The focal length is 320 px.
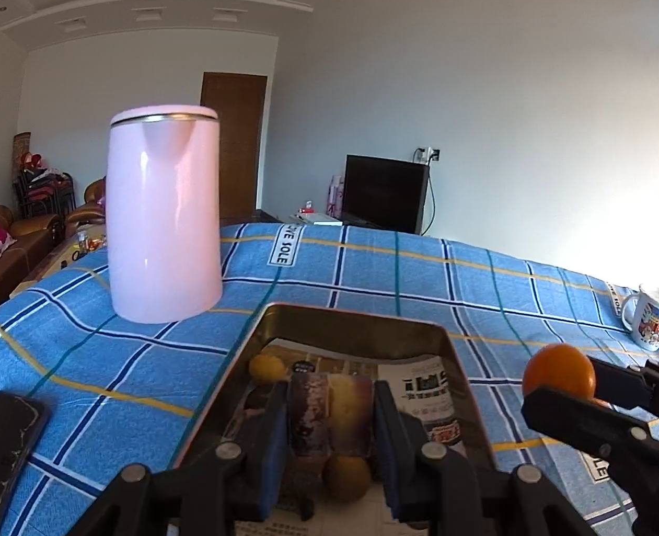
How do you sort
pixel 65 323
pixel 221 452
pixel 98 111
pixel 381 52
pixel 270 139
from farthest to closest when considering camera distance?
1. pixel 270 139
2. pixel 98 111
3. pixel 381 52
4. pixel 65 323
5. pixel 221 452

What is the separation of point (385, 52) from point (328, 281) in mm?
2269

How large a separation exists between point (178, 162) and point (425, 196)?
5.047 ft

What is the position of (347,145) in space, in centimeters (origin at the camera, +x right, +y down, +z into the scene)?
(14.2, -101.4, 249.2)

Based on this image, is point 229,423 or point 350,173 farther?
point 350,173

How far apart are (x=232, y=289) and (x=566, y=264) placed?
1.345 meters

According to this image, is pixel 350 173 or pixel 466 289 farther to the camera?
pixel 350 173

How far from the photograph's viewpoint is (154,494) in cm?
5.5

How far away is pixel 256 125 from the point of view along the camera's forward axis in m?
4.094

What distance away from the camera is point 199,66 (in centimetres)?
332.5

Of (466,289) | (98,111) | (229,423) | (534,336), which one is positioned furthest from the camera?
(98,111)

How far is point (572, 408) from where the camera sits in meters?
0.081

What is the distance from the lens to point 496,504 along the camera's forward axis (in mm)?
55

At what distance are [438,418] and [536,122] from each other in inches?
59.14

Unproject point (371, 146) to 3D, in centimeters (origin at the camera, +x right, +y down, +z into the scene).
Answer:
(30.3, -90.1, 223.1)

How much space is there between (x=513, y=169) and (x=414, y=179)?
543 mm

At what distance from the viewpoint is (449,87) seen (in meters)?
1.538

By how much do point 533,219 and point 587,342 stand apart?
1107 millimetres

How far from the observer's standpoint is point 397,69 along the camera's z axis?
6.131ft

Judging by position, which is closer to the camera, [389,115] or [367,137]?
[389,115]

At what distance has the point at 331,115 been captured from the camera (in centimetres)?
268.8

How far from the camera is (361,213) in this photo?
2.101 meters

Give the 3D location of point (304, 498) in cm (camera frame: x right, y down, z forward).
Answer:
(-1.4, 12.0, 13.5)
